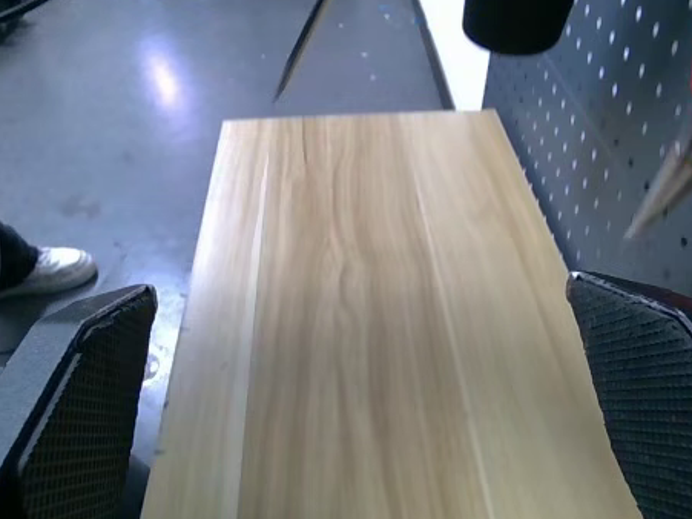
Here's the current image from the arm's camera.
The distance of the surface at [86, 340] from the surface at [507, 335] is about 37.9 cm.
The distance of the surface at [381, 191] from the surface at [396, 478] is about 27.4 cm.
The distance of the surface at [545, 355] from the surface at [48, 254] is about 128.9 cm.
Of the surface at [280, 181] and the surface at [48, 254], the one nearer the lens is the surface at [280, 181].
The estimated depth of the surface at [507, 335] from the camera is 42.3 cm.
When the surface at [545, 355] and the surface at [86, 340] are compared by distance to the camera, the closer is the surface at [86, 340].
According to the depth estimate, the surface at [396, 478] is 34.4 cm from the camera.
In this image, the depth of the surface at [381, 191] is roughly 54.6 cm.
